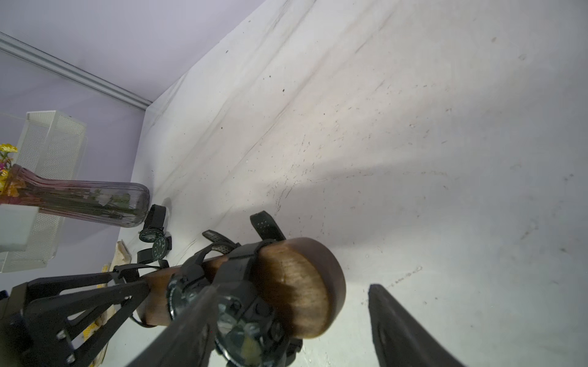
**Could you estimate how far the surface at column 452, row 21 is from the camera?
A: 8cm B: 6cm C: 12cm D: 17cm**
D

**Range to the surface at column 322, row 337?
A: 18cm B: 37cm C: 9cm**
A

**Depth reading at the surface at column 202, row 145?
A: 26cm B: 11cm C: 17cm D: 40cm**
D

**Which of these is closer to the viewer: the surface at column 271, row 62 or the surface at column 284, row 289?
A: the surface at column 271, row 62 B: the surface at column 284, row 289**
B

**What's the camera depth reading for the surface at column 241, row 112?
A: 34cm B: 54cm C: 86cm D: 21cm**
A

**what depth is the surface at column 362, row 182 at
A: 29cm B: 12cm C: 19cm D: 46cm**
C

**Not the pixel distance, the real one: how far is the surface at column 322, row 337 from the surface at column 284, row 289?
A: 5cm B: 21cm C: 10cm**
C

